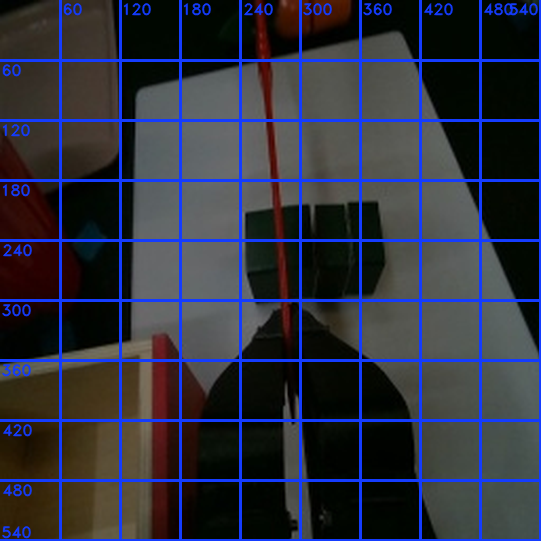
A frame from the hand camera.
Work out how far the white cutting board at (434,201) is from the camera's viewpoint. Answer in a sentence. In this image, the depth of the white cutting board at (434,201) is roughly 25 centimetres.
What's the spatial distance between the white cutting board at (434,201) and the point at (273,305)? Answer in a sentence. The real-world distance between the white cutting board at (434,201) and the point at (273,305) is approximately 14 centimetres.
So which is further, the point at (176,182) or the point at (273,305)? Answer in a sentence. Of the pair the point at (176,182) and the point at (273,305), the one farther out is the point at (176,182).
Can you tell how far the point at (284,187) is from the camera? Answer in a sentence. From where the picture was taken, the point at (284,187) is about 26 centimetres away.
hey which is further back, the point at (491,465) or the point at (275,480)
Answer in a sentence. Between the point at (275,480) and the point at (491,465), the one that lies farther from the camera is the point at (491,465).
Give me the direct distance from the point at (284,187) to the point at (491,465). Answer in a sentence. The distance separating the point at (284,187) and the point at (491,465) is roughly 19 centimetres.
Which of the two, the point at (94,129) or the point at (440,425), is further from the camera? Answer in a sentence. Comparing the point at (94,129) with the point at (440,425), the object at greater depth is the point at (94,129).
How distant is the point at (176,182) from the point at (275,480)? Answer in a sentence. The straight-line distance between the point at (275,480) and the point at (176,182) is 24 centimetres.
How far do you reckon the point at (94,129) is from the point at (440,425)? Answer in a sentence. The real-world distance between the point at (94,129) and the point at (440,425) is approximately 33 centimetres.
